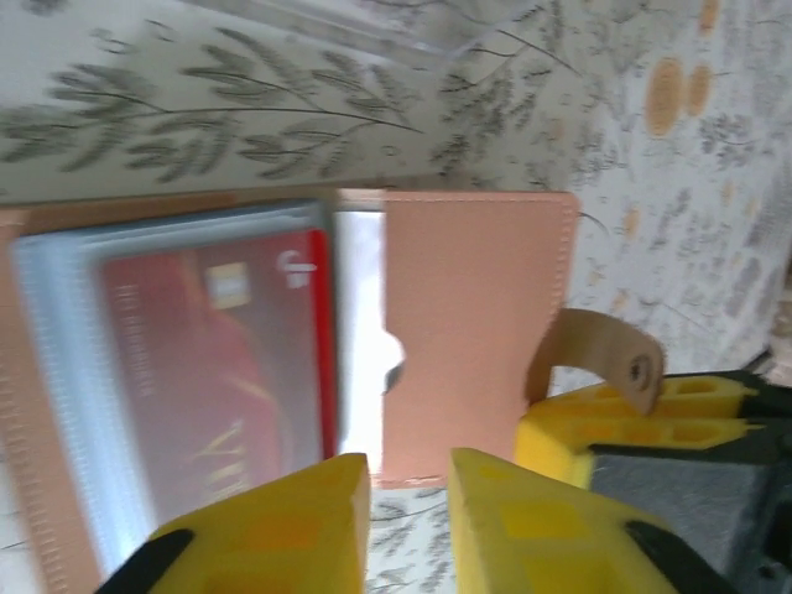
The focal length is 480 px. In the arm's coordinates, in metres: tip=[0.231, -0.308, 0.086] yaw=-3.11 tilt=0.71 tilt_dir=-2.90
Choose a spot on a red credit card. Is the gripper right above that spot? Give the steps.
Red credit card: pixel (224, 334)
Going straight down, the gripper lands at: (279, 376)
Offset right in the image ≈ -0.013 m
Offset up in the image ≈ 0.016 m
Image right, in the arm's axes = (cos(yaw), sin(yaw)) = (cos(-3.11), sin(-3.11)) = (-1.000, -0.032)
Image up, in the arm's axes = (-sin(yaw), cos(yaw)) = (0.032, -1.000)
Move = offset right × image right + offset up × image up = -0.013 × (-1.000, -0.032) + 0.016 × (0.032, -1.000) = (0.014, -0.016) m
New position = tip + move = (0.231, -0.308) + (0.014, -0.016) = (0.245, -0.324) m
Distance to move = √(0.014² + (-0.016)²) = 0.021 m
Lined up (within 0.02 m)? 0.021 ≥ 0.02, so no
